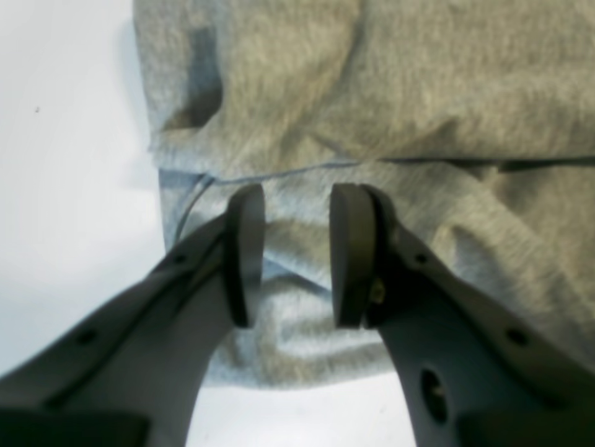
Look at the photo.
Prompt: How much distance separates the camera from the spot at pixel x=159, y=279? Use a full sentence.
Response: The spot at pixel x=159, y=279 has a depth from the camera of 7.5 centimetres.

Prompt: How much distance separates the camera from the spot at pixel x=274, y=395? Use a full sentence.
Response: The spot at pixel x=274, y=395 has a depth from the camera of 15.2 centimetres.

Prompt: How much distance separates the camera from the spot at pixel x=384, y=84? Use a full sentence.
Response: The spot at pixel x=384, y=84 has a depth from the camera of 13.6 centimetres.

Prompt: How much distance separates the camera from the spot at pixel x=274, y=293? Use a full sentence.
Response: The spot at pixel x=274, y=293 has a depth from the camera of 13.9 centimetres.

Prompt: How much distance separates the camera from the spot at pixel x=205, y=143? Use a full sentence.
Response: The spot at pixel x=205, y=143 has a depth from the camera of 13.4 centimetres.

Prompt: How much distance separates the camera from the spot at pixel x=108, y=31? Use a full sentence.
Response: The spot at pixel x=108, y=31 has a depth from the camera of 16.2 centimetres.

